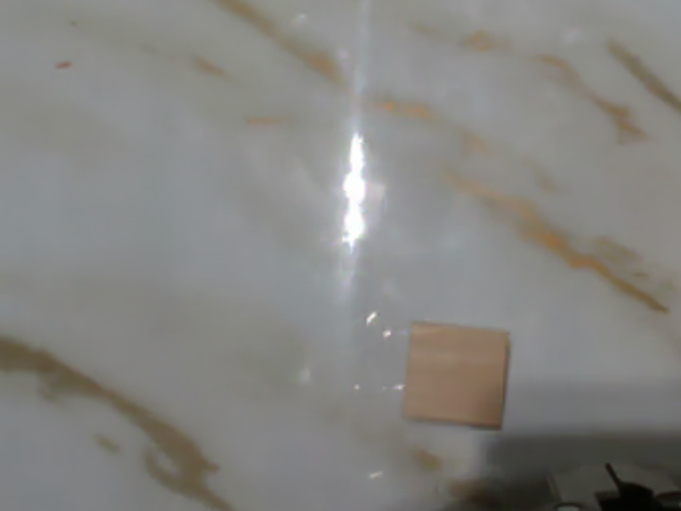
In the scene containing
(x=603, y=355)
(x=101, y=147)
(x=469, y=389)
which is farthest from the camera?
(x=101, y=147)

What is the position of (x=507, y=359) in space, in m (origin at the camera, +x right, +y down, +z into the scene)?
(0.053, 0.033, 0.285)

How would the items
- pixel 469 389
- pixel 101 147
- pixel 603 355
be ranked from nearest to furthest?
pixel 469 389 < pixel 603 355 < pixel 101 147

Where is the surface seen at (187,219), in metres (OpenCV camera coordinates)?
(-0.050, -0.012, 0.309)

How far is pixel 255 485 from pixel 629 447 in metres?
0.125

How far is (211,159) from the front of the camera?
1.015 feet

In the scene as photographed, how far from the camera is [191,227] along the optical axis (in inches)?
12.17

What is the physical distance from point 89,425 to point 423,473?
0.111 m

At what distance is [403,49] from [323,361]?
108 mm

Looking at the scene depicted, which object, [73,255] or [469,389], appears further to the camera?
[73,255]

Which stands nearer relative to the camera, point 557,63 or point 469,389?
point 469,389

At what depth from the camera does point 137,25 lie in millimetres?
314

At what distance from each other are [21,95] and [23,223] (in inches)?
1.66

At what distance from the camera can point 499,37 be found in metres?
0.302

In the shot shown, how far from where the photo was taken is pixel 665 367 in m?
0.291

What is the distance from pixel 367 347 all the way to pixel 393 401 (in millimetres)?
20

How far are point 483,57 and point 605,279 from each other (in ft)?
0.279

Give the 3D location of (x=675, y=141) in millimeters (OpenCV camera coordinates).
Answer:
(112, -38, 295)

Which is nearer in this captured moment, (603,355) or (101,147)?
(603,355)

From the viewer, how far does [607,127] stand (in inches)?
11.69

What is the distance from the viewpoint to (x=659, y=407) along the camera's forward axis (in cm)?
29.0

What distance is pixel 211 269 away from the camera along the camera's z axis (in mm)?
308

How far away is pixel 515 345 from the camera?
29.6 centimetres
